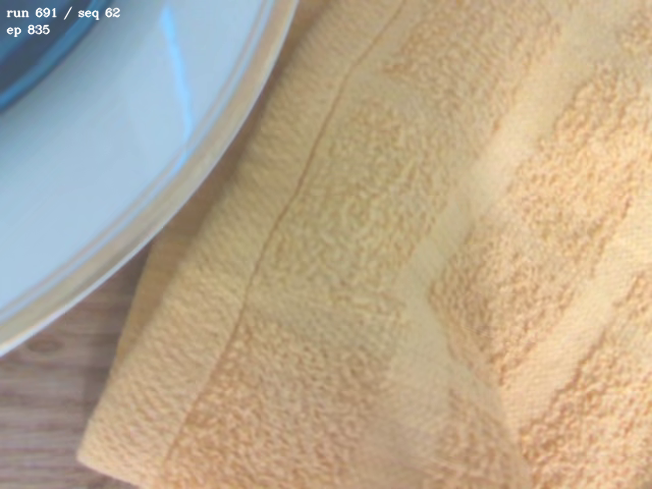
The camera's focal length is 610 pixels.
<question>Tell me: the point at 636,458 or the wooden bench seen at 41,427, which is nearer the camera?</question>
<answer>The wooden bench seen at 41,427</answer>
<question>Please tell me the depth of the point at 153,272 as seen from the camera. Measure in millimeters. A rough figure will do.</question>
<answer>127 millimeters</answer>
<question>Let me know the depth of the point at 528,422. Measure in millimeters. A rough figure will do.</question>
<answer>149 millimeters</answer>
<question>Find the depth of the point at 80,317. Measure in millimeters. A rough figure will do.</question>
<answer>127 millimeters</answer>
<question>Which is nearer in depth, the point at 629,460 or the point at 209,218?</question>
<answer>The point at 209,218</answer>
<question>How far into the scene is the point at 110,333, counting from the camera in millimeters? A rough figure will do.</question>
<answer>129 millimeters</answer>
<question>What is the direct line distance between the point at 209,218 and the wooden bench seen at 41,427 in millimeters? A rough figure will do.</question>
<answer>54 millimeters</answer>
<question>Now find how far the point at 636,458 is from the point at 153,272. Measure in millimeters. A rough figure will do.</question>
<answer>128 millimeters</answer>
